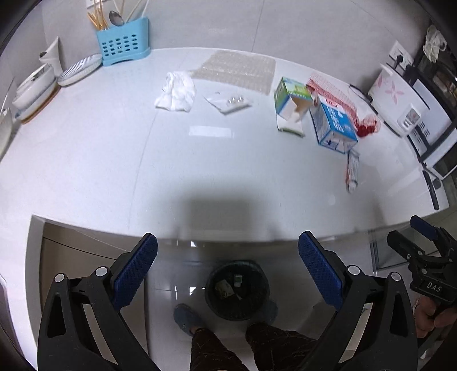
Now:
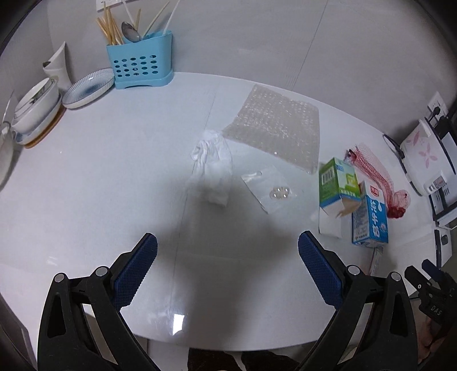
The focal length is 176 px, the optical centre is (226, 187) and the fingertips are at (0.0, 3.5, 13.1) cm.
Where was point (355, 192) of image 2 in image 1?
[305, 95]
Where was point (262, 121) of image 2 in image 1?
[223, 67]
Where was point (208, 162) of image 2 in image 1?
[175, 88]
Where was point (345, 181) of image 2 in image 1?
[294, 88]
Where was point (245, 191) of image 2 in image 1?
[205, 103]
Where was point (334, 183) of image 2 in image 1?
[284, 90]
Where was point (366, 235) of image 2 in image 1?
[327, 129]
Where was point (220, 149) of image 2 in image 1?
[184, 80]
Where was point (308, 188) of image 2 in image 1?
[264, 103]
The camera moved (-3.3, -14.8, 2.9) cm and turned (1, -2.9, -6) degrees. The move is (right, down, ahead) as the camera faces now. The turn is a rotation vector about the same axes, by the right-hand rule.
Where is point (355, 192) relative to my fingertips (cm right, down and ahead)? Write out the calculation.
Match in image 1: (305, 95)
Lens distortion: too large to triangulate
Depth by eye ≈ 21.8 cm
Right of the camera ≈ 19.9 cm
Down from the camera ≈ 0.8 cm
Offset = (right, down, depth) - fingertips = (19.9, 0.8, 21.8) - (0.0, 3.5, 13.1) = (19.9, -2.7, 8.7) cm
If I closed now, would that point be between the fingertips? no
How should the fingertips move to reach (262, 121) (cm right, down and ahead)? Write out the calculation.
Match in image 1: (223, 67)
Lens distortion: too large to triangulate
Depth by eye ≈ 32.7 cm
Right of the camera ≈ 7.2 cm
Down from the camera ≈ -13.2 cm
Offset = (right, down, depth) - fingertips = (7.2, -13.2, 32.7) - (0.0, 3.5, 13.1) = (7.2, -16.7, 19.6) cm
If I closed now, would that point be between the fingertips? no
